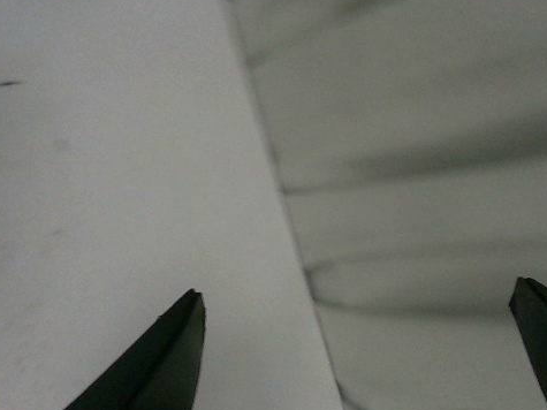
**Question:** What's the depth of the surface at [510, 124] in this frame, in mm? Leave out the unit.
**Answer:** 323

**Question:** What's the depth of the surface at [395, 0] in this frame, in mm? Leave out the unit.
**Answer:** 361

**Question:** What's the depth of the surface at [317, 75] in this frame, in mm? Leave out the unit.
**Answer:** 437

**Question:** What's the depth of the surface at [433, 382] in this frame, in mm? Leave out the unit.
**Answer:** 414

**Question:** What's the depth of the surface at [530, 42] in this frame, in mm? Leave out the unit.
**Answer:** 295

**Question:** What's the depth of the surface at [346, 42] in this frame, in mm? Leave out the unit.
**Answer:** 404

